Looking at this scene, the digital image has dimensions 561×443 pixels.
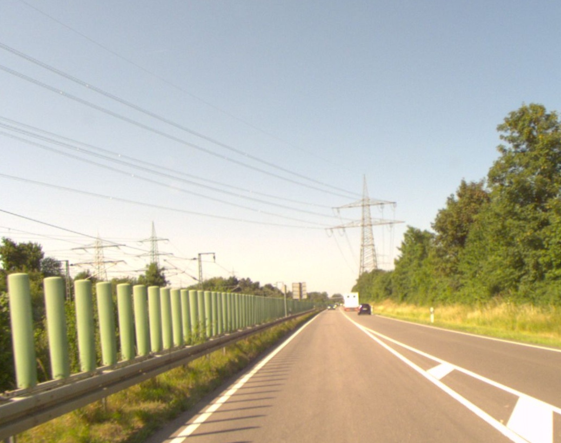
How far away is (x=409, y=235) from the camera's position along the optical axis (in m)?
62.2

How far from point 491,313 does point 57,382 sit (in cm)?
2868

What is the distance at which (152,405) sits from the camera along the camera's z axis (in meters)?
7.74

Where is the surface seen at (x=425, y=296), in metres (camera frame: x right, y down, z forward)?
(15.88, 7.99, 51.23)

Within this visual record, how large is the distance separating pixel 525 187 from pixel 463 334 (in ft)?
25.6

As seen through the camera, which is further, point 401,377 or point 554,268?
point 554,268

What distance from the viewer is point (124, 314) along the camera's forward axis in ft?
25.7

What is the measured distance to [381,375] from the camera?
1040cm

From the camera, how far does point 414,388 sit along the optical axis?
8707 millimetres

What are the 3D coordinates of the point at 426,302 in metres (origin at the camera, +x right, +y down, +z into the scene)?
(15.90, 8.63, 51.12)

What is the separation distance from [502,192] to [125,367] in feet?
80.3

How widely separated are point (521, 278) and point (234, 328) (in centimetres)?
1825

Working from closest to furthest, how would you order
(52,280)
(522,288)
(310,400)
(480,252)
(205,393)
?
(310,400)
(205,393)
(522,288)
(480,252)
(52,280)

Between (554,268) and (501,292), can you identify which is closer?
(554,268)

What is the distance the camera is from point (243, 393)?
9.15m

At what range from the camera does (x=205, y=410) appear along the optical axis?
770 centimetres

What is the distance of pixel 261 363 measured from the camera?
13637 mm

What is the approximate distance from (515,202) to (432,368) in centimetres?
1557

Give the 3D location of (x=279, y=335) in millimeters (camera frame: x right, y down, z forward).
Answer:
(59, 5460, 23054)

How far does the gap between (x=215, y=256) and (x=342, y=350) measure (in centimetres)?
3293

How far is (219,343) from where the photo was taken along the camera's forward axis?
12.4 metres

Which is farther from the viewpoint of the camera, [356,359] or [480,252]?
[480,252]

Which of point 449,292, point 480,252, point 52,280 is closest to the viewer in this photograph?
point 480,252
